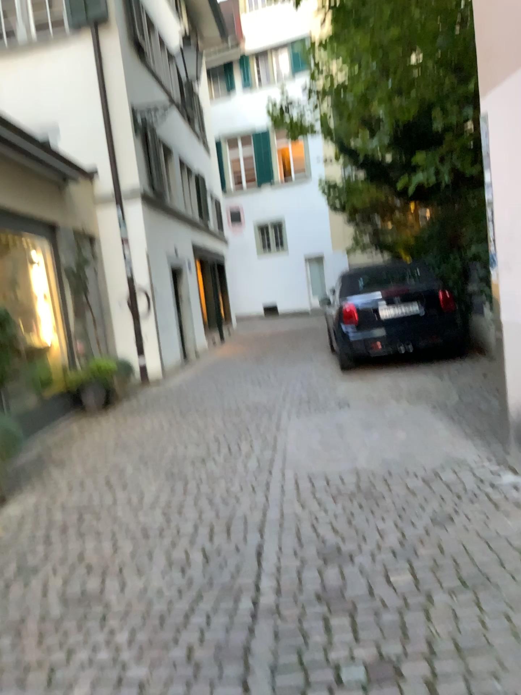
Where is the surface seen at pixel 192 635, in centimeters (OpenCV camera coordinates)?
(-25, 112, 219)

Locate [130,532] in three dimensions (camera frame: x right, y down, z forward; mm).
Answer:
(-711, 1059, 3197)

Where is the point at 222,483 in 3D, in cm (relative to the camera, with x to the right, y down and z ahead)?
(-25, 96, 387)

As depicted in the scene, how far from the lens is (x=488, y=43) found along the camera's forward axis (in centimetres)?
308

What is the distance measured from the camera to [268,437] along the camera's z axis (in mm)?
4887

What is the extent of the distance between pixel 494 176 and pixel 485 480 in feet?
5.62

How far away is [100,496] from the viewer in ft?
12.4

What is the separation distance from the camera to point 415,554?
2592 millimetres

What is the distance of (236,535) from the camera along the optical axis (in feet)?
10.00

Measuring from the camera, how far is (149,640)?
7.16 ft

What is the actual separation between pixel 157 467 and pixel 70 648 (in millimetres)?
2155

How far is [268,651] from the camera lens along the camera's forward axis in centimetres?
206

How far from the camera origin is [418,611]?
85.2 inches

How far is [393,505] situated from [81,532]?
1.74 meters

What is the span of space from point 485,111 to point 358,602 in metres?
2.66

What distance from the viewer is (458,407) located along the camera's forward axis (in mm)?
4969

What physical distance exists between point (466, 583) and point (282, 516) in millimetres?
1165
